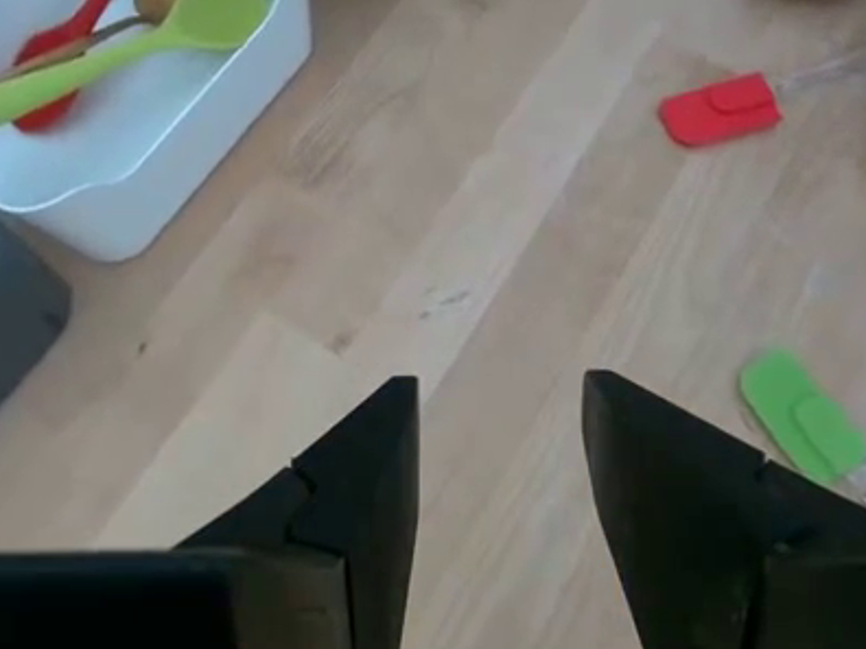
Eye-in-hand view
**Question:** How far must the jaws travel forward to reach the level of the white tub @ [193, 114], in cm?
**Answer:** 24.8 centimetres.

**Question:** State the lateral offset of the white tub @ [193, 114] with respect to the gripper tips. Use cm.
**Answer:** 12.3 centimetres left.

